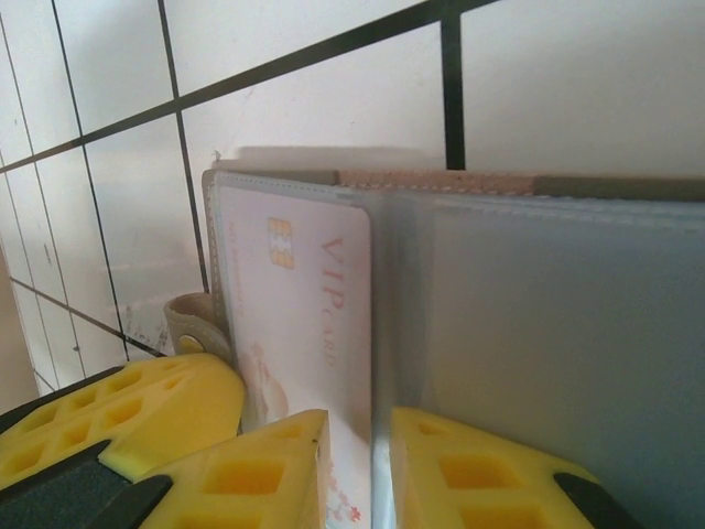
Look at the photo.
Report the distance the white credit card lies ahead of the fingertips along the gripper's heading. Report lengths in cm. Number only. 1.9
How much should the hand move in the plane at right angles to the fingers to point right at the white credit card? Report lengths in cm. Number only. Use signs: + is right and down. [-1.5, -2.8]
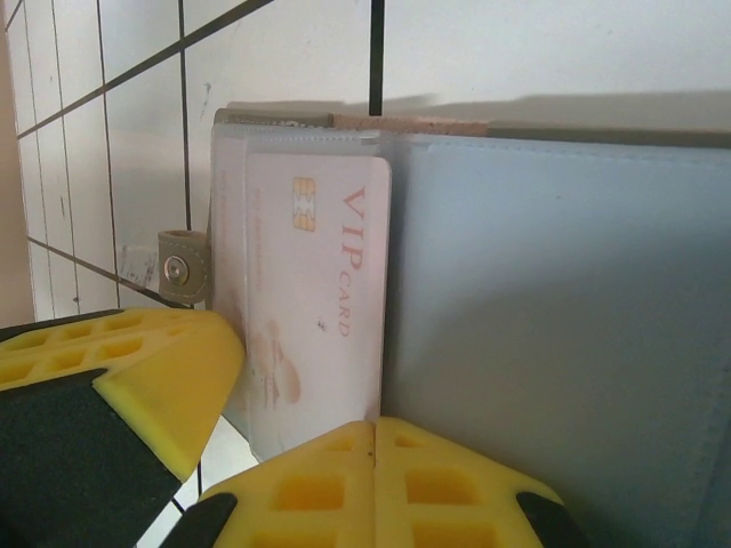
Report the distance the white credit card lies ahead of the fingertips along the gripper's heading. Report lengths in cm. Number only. 2.2
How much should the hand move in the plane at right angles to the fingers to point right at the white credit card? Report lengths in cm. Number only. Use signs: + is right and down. [-1.2, -4.3]
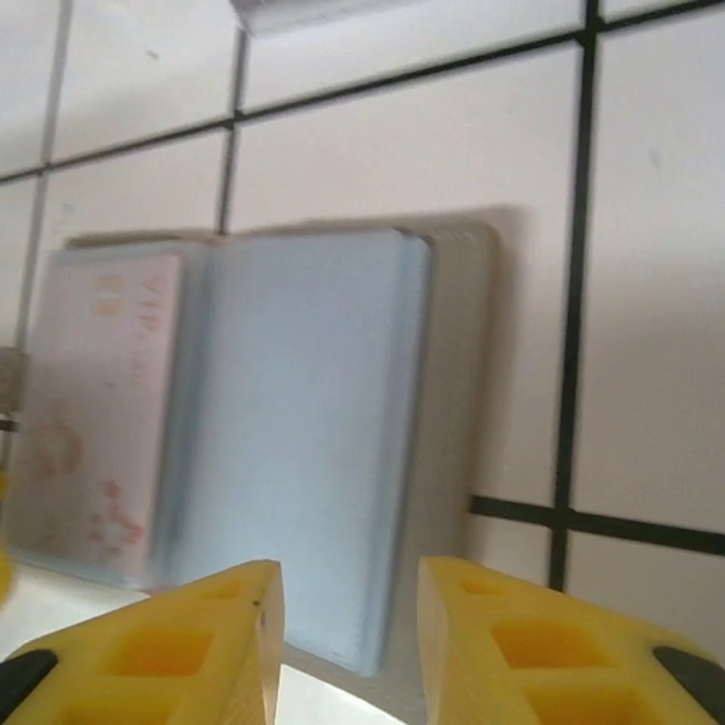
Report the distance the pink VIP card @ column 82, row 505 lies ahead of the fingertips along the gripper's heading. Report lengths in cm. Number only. 7.0
